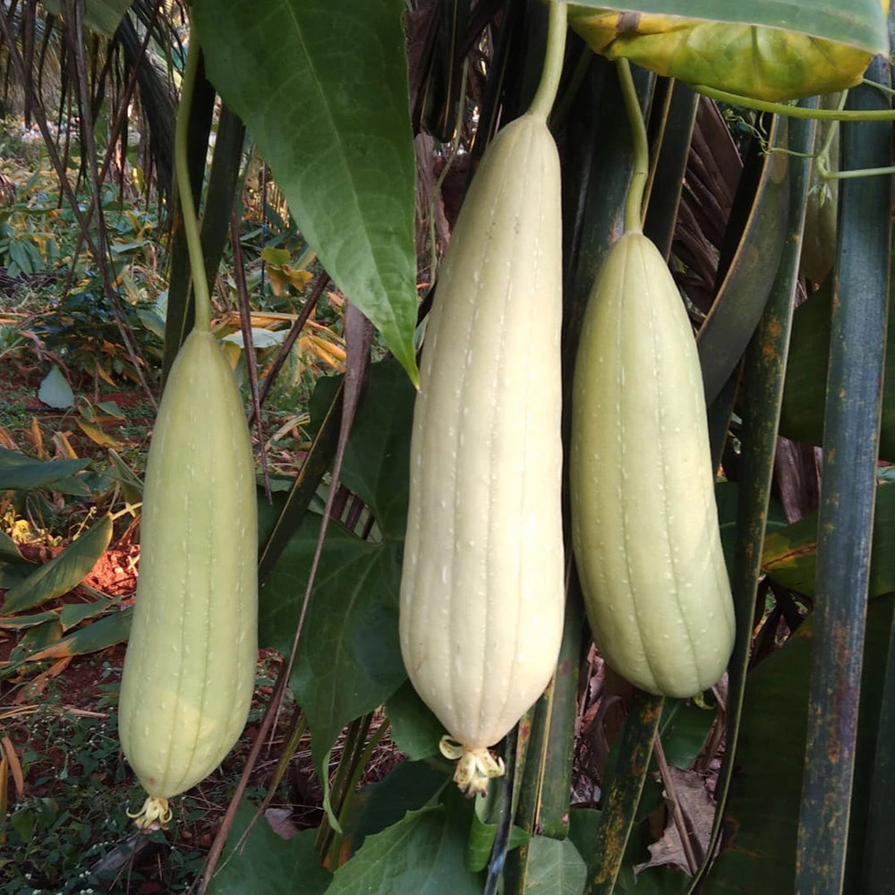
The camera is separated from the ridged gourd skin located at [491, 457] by 0.554 m.
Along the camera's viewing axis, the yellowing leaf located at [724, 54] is 0.512 m out.
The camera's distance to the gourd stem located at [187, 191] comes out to 0.598 m.
